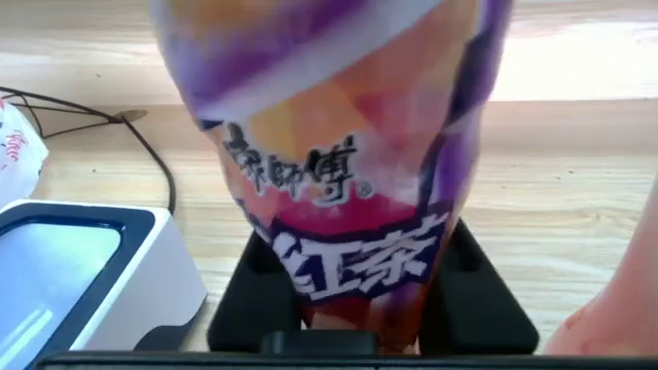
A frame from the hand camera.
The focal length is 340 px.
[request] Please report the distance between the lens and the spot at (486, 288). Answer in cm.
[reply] About 7.4 cm.
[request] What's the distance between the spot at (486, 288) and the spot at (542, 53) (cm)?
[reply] About 42.2 cm.
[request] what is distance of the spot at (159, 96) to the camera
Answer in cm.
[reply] About 48.2 cm.
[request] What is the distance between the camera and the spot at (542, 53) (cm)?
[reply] About 39.0 cm.
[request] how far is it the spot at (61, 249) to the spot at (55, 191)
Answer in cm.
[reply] About 21.8 cm.
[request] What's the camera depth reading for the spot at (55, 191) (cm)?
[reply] About 32.3 cm.
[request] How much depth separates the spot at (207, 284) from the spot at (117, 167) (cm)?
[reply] About 13.2 cm.
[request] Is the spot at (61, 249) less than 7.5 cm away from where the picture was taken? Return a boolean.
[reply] False
